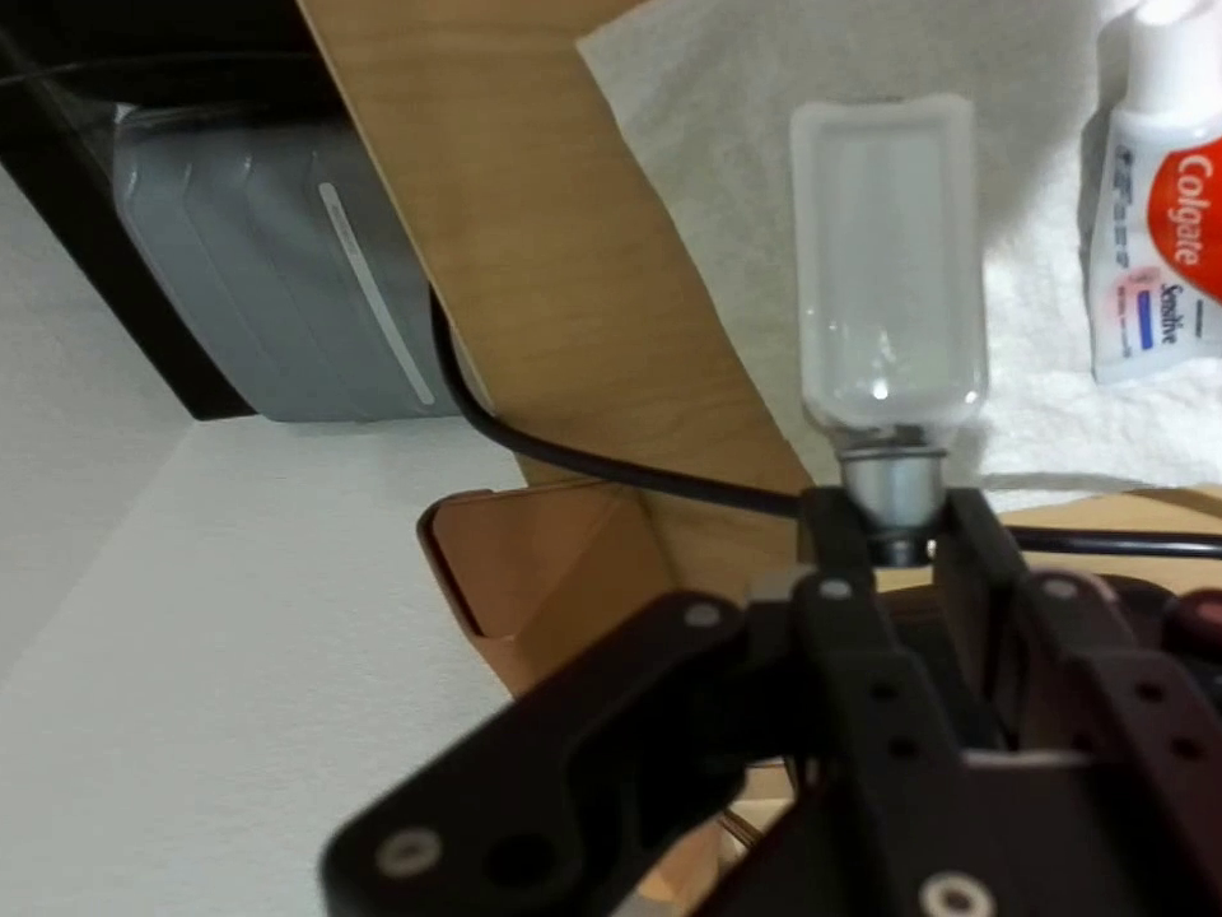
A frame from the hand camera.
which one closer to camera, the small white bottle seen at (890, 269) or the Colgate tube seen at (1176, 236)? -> The small white bottle
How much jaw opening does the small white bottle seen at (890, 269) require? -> 3.1 cm
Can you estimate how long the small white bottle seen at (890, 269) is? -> 7.6 cm
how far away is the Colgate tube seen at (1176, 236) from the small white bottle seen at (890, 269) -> 9.7 cm
